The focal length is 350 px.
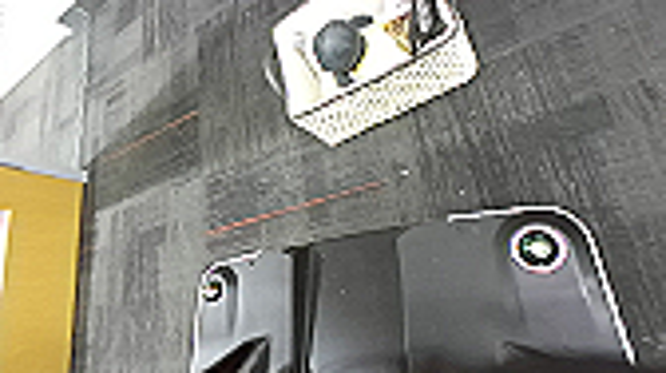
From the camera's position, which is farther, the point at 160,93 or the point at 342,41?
the point at 160,93

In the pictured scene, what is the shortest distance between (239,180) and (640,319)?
0.956 metres

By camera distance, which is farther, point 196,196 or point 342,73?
point 196,196

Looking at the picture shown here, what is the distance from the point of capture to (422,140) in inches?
31.21

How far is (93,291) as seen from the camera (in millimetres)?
1366

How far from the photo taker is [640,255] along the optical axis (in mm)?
568

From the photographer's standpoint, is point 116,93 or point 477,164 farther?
point 116,93

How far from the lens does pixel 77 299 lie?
4.658 feet

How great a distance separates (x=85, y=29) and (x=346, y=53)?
1.876 meters

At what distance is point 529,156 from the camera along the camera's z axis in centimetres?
67.6

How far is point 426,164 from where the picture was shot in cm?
78.0

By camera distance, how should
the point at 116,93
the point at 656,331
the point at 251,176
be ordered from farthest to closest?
1. the point at 116,93
2. the point at 251,176
3. the point at 656,331

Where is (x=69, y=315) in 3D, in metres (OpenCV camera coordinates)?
(-1.023, 0.506, 1.384)

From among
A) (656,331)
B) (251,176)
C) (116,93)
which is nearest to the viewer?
(656,331)

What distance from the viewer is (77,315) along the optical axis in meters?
1.397

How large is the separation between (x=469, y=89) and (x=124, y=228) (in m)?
1.287

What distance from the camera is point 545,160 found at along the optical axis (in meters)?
0.661

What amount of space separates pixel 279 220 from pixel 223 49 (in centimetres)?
67.9

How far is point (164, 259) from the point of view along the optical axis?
3.872ft

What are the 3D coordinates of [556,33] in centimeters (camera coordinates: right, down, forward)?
(46.6, -31.1, 68.6)

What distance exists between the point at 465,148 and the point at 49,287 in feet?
5.187

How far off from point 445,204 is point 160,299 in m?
0.968

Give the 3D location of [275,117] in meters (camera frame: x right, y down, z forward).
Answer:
(-0.144, -0.218, 1.039)
